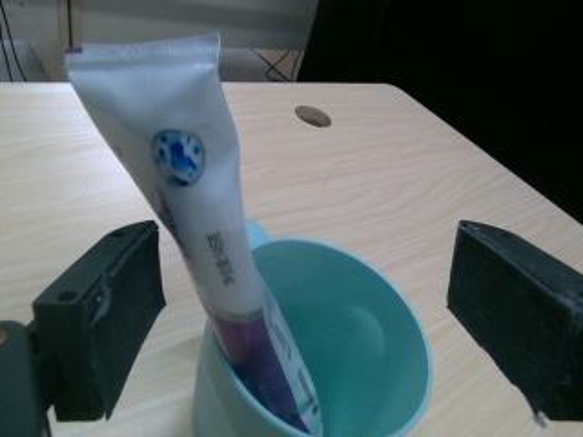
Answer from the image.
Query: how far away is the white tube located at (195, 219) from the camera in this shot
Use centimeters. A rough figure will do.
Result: 9 cm from the camera.
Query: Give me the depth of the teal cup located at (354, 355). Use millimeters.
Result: 195 mm, roughly.
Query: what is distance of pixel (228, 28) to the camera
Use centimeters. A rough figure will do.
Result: About 159 cm.
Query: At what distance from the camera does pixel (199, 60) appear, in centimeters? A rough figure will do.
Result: I'd estimate 7 cm.
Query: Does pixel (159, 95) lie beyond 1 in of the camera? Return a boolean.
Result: true
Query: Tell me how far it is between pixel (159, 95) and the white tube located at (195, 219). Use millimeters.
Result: I'd say 27 mm.
